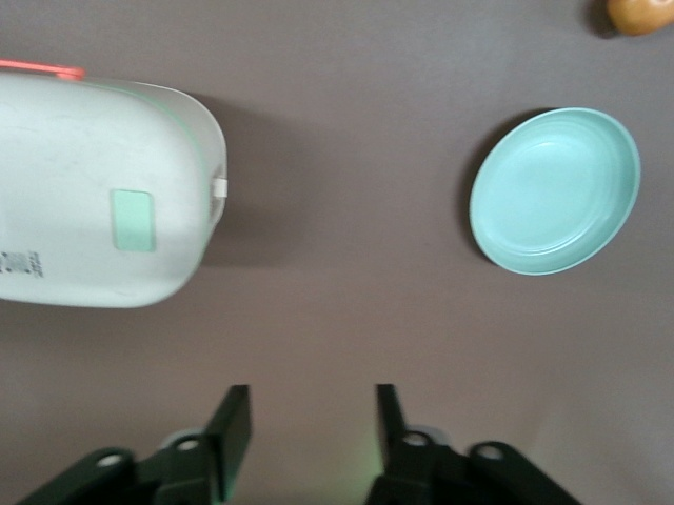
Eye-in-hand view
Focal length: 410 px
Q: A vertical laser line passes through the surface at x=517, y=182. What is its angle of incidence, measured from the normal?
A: around 2 deg
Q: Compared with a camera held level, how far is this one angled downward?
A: around 67 deg
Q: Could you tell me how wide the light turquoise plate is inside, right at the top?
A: around 19 cm
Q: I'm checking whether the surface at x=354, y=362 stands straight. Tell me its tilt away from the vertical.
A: around 90 deg
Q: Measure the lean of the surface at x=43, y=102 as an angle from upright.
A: around 59 deg
